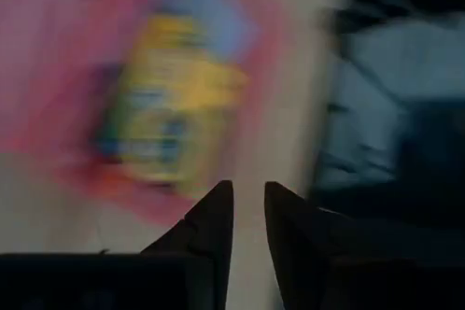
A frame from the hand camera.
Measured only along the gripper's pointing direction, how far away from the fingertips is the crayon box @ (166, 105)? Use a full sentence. To be level with the crayon box @ (166, 105), the gripper must still advance 5.2 inches.
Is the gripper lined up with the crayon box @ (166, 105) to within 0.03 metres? nope
